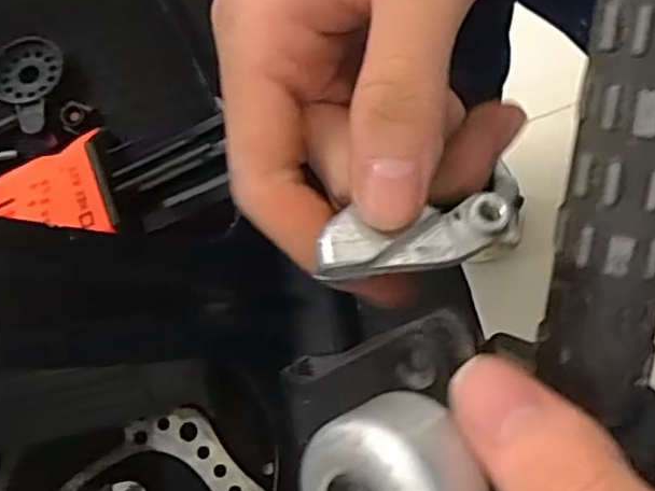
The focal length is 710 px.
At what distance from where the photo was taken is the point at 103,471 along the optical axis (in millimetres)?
261

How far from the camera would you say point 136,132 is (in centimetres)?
29.1

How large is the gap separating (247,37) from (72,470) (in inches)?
7.05

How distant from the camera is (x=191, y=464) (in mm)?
259

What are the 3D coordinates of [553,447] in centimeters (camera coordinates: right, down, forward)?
(4.0, 3.6, 12.6)

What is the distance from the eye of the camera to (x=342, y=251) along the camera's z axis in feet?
0.518

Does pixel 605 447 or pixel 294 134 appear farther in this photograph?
pixel 294 134

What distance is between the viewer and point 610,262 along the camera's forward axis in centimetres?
12.7

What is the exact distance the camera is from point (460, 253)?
0.535 feet

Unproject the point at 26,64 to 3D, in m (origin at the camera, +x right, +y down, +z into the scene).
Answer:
(-0.123, -0.074, 0.292)

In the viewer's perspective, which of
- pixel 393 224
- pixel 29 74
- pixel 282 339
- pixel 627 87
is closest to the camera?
pixel 627 87

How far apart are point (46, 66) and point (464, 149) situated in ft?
0.637

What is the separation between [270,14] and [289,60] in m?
0.011

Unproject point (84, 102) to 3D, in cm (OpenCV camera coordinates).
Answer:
(-9.9, -5.8, 29.2)

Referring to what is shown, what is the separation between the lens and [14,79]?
29.0 cm

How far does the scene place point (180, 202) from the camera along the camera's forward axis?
10.29 inches

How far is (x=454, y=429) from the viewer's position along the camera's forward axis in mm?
135

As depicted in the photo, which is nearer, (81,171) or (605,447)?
(605,447)

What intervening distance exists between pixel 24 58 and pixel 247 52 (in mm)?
169

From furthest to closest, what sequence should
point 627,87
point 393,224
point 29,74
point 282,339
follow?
point 29,74, point 282,339, point 393,224, point 627,87

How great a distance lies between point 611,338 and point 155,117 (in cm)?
21.3

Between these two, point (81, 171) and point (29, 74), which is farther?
point (29, 74)

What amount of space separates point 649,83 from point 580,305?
0.042m
